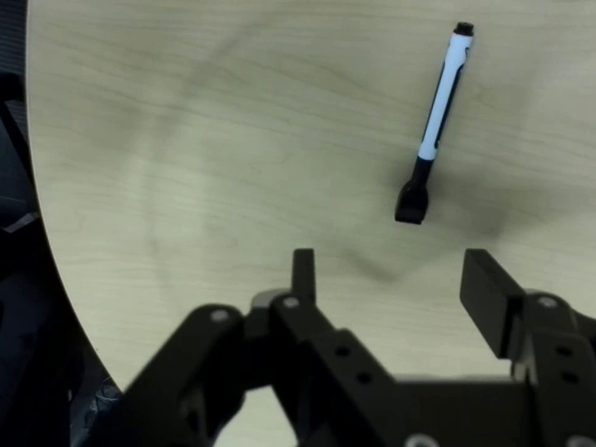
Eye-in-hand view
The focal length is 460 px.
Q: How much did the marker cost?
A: I can't tell from the photo.
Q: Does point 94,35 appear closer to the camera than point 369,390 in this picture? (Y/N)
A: N.
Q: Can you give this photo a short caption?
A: A black and white marker lies on a light wood table in front of a black gripper.
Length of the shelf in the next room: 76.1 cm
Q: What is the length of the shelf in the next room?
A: The shelf in the next room is 76.1 cm long.
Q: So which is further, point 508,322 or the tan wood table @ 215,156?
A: I'd go with the tan wood table @ 215,156.
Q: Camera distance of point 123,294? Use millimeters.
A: Estimated at 369 mm.
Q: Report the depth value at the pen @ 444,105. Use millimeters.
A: Maybe 256 mm.
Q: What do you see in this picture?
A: I see a pale wooden tabletop with a curved edge, a white and black marker lying on it, my black gripper fingers at the bottom, and a dark area beyond the table on the left.
